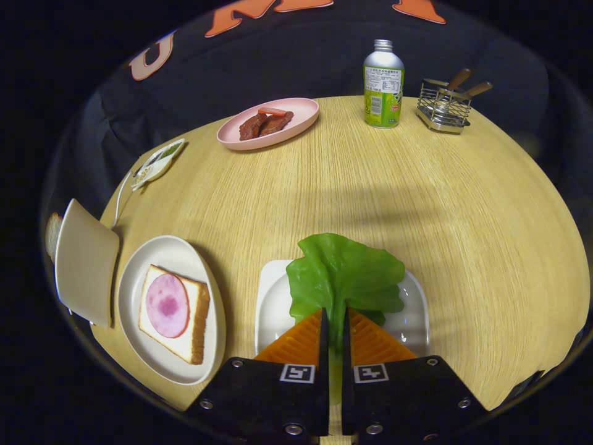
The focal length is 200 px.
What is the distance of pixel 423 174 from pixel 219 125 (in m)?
0.500

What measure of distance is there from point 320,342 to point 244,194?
218 millimetres

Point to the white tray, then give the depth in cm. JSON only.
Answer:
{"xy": [269, 303], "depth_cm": 16.4}

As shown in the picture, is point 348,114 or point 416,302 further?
point 348,114

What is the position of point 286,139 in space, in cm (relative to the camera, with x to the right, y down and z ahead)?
(-2.0, -14.9, 29.6)

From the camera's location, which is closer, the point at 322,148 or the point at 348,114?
the point at 322,148

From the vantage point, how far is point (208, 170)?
1.071ft

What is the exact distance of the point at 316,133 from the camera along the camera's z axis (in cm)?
30.2

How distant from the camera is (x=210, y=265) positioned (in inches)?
8.34

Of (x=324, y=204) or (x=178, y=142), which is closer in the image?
(x=324, y=204)

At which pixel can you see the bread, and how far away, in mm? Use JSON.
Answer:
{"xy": [198, 309], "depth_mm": 153}

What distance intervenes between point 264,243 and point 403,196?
157 mm

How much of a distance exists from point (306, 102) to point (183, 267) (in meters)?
0.401

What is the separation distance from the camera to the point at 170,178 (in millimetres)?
366

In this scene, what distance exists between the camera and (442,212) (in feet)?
0.548

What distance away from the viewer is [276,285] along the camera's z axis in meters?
0.172

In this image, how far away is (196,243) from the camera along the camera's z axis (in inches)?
9.31

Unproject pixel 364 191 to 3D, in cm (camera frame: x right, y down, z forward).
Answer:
(7.2, -3.9, 20.9)

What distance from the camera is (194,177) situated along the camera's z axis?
0.330 meters
